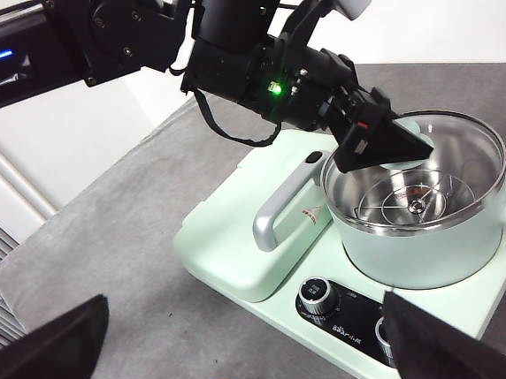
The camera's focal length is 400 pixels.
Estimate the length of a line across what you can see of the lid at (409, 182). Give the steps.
Physical size ≈ 15.0 cm
Opposite edges: (344, 220), (495, 132)
Size in the image = √((495 − 344)² + (220 − 132)²) = 175 px
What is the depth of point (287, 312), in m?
0.415
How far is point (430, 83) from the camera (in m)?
0.685
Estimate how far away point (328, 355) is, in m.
0.373
